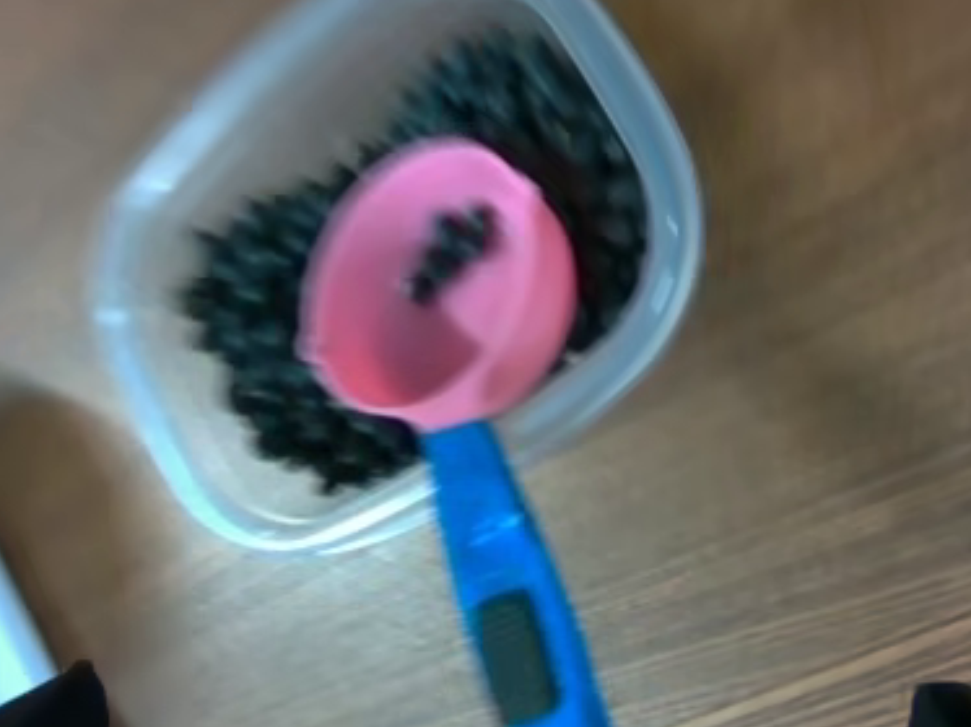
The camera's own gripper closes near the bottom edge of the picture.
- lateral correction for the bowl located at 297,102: Left
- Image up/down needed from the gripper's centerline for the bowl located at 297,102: Up
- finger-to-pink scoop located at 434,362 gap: 16 centimetres
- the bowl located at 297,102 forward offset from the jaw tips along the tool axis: 16 centimetres
